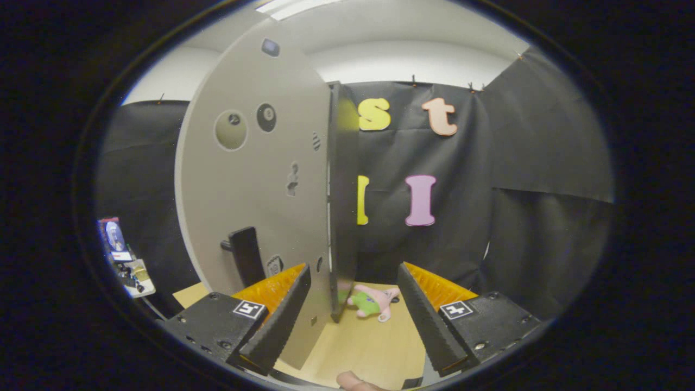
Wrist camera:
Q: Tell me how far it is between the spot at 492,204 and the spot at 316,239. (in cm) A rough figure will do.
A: 87 centimeters.
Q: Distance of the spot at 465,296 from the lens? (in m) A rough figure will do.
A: 0.08 meters.
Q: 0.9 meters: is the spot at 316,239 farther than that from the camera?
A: No.
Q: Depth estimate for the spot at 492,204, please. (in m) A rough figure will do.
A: 0.71 meters.
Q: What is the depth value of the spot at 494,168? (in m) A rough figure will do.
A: 0.68 meters.
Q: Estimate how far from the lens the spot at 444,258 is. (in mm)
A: 848 millimeters.
